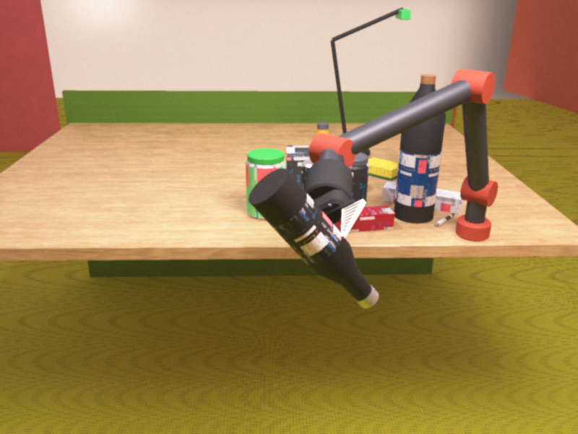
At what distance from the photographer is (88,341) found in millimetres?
1859

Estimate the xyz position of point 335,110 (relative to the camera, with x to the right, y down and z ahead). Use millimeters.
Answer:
(171, -392, 2021)

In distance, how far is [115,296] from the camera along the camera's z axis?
211.9 cm

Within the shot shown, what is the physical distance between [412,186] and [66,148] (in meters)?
1.100

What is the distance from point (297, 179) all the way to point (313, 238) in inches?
28.59

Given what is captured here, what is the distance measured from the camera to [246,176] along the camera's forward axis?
3.914ft

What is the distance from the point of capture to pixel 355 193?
1.250 meters

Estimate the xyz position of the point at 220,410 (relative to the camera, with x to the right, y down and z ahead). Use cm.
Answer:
(-19.7, 55.1, 156.6)

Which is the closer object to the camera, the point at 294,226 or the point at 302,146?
the point at 294,226

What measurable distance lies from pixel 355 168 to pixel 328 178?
0.465 meters

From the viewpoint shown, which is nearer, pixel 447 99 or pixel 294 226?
pixel 294 226

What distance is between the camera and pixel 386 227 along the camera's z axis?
1166 millimetres

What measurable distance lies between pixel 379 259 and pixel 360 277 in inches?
61.54

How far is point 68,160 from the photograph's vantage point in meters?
1.593

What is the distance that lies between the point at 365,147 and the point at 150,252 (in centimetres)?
48.1

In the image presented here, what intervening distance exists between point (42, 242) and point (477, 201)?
34.29 inches

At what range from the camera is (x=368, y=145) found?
0.890 m

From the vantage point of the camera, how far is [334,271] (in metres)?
0.701

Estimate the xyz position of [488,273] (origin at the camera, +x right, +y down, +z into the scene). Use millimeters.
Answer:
(844, 240, 2319)

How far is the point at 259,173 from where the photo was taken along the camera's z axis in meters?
1.162

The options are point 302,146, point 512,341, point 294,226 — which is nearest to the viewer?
point 294,226

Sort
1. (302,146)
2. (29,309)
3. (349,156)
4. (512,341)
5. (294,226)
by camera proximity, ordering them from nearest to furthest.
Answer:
(294,226)
(349,156)
(302,146)
(512,341)
(29,309)

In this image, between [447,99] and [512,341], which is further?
[512,341]
